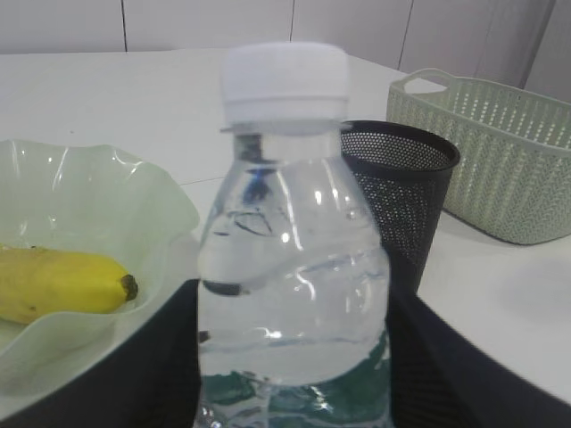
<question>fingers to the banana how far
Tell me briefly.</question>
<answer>Around 15.6 cm, I'd say.</answer>
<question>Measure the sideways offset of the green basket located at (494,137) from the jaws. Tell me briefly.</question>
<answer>From here, 15.4 cm to the right.</answer>
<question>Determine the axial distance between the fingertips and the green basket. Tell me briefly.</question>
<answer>22.9 cm or so.</answer>
